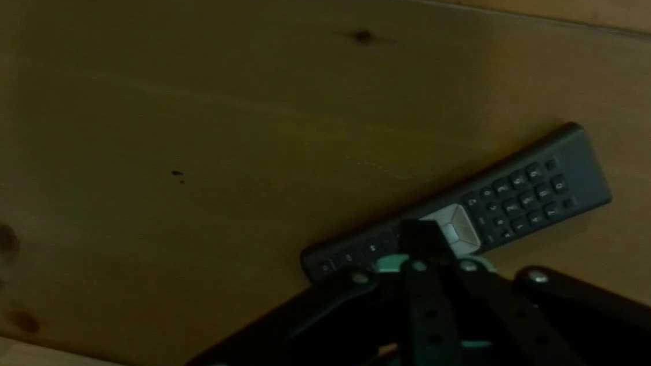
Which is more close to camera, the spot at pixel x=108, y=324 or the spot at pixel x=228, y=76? The spot at pixel x=228, y=76.
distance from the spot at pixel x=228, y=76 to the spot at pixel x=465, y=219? 17.6 centimeters.
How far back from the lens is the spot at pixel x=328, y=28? 26.4 centimeters.
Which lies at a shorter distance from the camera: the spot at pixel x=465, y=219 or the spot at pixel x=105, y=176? The spot at pixel x=465, y=219.
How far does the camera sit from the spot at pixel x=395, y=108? 26.9 centimeters.
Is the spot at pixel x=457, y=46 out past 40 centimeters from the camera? No.
